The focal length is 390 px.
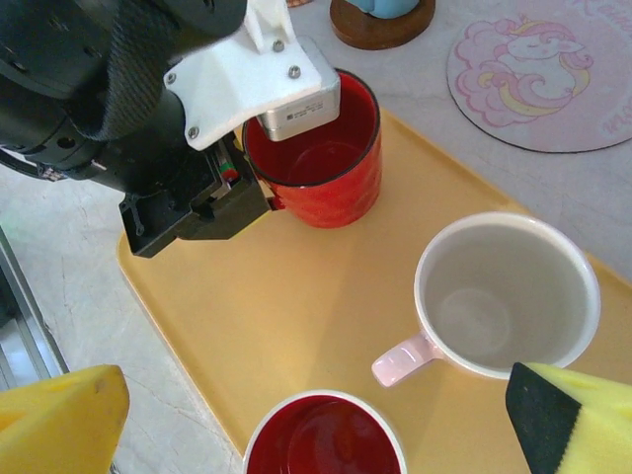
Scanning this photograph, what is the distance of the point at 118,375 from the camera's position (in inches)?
3.63

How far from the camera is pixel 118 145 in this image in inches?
6.41

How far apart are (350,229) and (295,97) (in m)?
0.161

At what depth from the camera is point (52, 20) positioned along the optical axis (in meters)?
0.095

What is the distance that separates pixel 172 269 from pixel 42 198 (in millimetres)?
195

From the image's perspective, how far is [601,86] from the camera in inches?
12.61

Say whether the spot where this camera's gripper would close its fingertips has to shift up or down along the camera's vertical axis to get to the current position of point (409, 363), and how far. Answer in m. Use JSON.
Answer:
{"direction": "down", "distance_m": 0.028}

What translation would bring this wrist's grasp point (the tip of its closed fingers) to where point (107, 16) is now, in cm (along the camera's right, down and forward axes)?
(-5.1, -8.9, 0.0)

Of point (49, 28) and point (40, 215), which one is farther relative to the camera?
point (40, 215)

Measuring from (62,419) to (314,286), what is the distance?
0.244 metres

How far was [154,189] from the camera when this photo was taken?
19.5 centimetres

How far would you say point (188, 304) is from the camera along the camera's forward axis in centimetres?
32.9

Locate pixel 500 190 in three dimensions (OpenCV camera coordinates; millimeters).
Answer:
(151, -39, 309)

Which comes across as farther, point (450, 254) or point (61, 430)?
point (450, 254)

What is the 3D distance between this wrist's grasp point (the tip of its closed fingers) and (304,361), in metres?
0.206

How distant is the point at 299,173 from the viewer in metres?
0.327

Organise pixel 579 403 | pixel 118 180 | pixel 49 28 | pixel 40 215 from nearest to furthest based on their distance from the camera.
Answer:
pixel 579 403, pixel 49 28, pixel 118 180, pixel 40 215

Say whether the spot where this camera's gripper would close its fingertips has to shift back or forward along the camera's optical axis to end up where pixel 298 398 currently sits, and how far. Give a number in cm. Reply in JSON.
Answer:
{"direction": "forward", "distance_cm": 11.1}

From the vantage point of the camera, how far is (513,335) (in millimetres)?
258

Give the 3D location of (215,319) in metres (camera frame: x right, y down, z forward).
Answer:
(-0.079, 0.067, 0.318)

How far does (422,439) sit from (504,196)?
186mm

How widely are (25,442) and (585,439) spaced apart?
0.095 metres

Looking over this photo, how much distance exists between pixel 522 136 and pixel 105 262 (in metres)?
0.390

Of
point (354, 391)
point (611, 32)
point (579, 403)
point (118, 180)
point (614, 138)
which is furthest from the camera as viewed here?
point (611, 32)

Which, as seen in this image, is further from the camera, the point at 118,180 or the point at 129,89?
the point at 118,180

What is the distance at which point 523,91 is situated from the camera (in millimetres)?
335

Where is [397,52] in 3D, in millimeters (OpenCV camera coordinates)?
(86, -185, 384)
